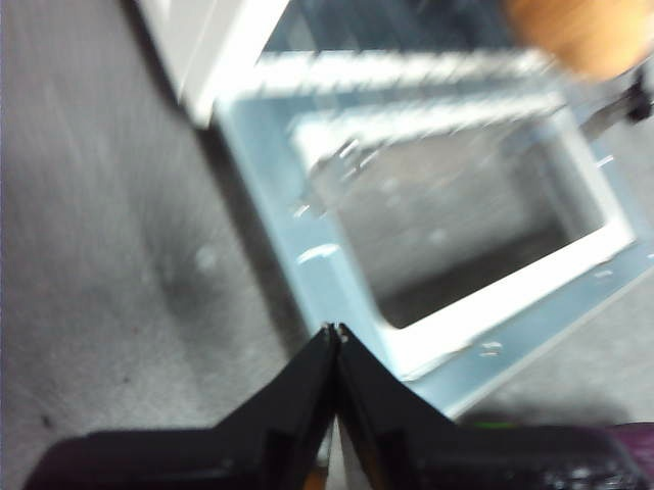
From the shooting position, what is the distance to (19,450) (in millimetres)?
158

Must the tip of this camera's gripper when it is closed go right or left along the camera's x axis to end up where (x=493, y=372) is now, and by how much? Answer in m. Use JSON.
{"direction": "right", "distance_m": 0.072}

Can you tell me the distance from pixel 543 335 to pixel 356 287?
11.4cm

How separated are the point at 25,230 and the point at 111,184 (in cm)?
3.8

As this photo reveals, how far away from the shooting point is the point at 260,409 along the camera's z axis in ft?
0.277

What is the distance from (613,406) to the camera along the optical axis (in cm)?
32.2

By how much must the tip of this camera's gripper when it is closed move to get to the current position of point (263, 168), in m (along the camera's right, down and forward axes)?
(-0.031, -0.062, 0.070)

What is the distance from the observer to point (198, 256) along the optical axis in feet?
0.696

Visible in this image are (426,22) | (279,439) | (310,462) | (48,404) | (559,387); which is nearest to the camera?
(279,439)

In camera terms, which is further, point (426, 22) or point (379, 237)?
point (426, 22)

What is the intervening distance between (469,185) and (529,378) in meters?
0.133

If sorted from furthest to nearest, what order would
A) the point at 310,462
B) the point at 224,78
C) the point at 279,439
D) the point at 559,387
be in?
1. the point at 559,387
2. the point at 224,78
3. the point at 310,462
4. the point at 279,439

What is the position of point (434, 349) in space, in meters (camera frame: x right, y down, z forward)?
(0.045, 0.047, 0.207)

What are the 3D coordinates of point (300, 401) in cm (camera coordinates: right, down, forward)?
(-0.6, 2.9, 8.8)

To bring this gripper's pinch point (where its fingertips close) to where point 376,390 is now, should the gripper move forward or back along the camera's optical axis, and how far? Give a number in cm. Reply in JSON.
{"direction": "back", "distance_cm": 3.2}

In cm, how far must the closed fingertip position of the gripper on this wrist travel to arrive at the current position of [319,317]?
5.9

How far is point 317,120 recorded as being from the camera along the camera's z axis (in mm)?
221

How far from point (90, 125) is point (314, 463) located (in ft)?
0.606

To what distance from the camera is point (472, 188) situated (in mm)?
326

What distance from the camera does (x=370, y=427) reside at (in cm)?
7.8

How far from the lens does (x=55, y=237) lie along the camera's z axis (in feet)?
0.611

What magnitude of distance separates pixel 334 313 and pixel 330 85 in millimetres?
116

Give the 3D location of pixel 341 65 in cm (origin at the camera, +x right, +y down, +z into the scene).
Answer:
(0.3, -8.6, 22.2)

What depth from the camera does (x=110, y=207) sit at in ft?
0.658

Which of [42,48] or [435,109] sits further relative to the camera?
[435,109]

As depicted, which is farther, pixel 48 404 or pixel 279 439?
pixel 48 404

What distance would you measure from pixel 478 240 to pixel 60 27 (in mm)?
263
